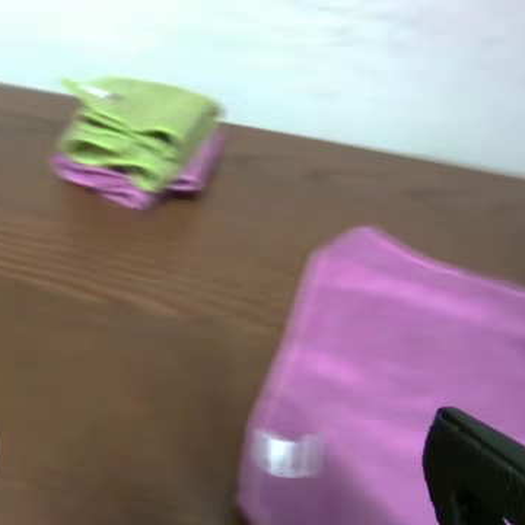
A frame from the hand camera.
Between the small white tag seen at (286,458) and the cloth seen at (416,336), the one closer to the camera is the small white tag.
